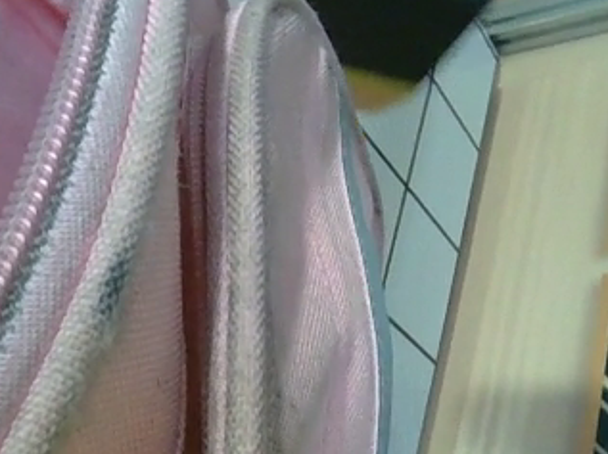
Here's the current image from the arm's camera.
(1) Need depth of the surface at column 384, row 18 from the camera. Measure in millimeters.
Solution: 227 mm
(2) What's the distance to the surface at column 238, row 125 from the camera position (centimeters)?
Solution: 9.4 cm
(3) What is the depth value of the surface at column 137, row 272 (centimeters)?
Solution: 8.0 cm
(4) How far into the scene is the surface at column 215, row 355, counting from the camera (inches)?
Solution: 3.3 in
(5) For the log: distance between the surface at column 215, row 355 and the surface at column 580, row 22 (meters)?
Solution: 0.743 m
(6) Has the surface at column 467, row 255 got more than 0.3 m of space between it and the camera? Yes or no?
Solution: yes
